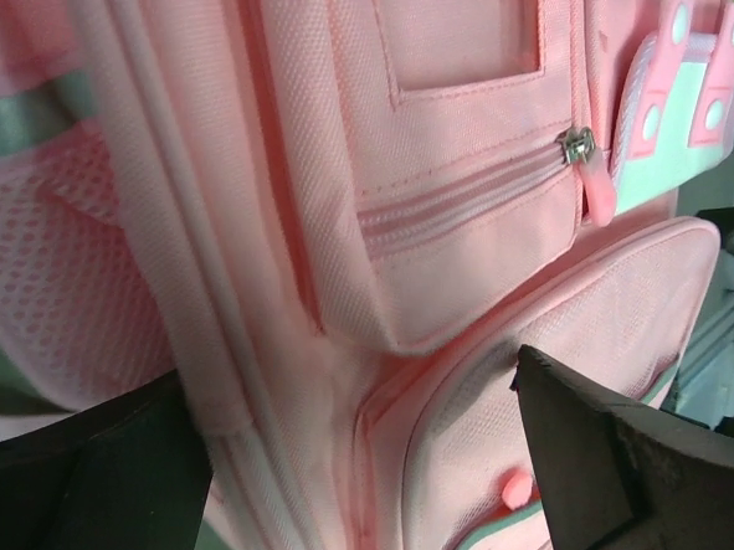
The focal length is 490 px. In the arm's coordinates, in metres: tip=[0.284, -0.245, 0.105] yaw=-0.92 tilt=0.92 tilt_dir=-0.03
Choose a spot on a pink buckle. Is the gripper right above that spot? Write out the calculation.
Pink buckle: pixel (733, 44)
Where the gripper would land: (372, 361)
Error right in the picture ~ 0.166 m
Error up in the picture ~ 0.110 m
Picture right, in the arm's axes = (cos(yaw), sin(yaw)) = (cos(-0.92), sin(-0.92)) = (0.606, -0.796)
Picture up, in the arm's axes = (-sin(yaw), cos(yaw)) = (0.796, 0.606)
Move = error right * picture right + error up * picture up = 0.166 * (0.606, -0.796) + 0.110 * (0.796, 0.606) = (0.188, -0.065) m
Target = tip + move = (0.284, -0.245) + (0.188, -0.065) = (0.472, -0.310) m
Length of the move = sqrt(0.188**2 + (-0.065)**2) = 0.199 m
Lined up (within 0.02 m)? 0.199 >= 0.02, so no
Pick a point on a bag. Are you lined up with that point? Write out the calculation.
Bag: pixel (371, 193)
Where the gripper would land: (372, 361)
Error right in the picture ~ -0.023 m
Error up in the picture ~ 0.050 m
Picture right, in the arm's axes = (cos(yaw), sin(yaw)) = (cos(-0.92), sin(-0.92)) = (0.606, -0.796)
Picture up, in the arm's axes = (-sin(yaw), cos(yaw)) = (0.796, 0.606)
Move = error right * picture right + error up * picture up = -0.023 * (0.606, -0.796) + 0.050 * (0.796, 0.606) = (0.026, 0.049) m
Target = tip + move = (0.284, -0.245) + (0.026, 0.049) = (0.310, -0.196) m
Length of the move = sqrt(0.026**2 + 0.049**2) = 0.055 m
Lined up (within 0.02 m)? 0.055 >= 0.02, so no
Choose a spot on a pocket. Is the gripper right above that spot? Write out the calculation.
Pocket: pixel (615, 317)
Where the gripper would land: (372, 361)
Error right in the picture ~ 0.100 m
Error up in the picture ~ 0.003 m
Picture right, in the arm's axes = (cos(yaw), sin(yaw)) = (cos(-0.92), sin(-0.92)) = (0.606, -0.796)
Picture up, in the arm's axes = (-sin(yaw), cos(yaw)) = (0.796, 0.606)
Move = error right * picture right + error up * picture up = 0.100 * (0.606, -0.796) + 0.003 * (0.796, 0.606) = (0.063, -0.078) m
Target = tip + move = (0.284, -0.245) + (0.063, -0.078) = (0.347, -0.323) m
Length of the move = sqrt(0.063**2 + (-0.078)**2) = 0.100 m
Lined up (within 0.02 m)? 0.100 >= 0.02, so no
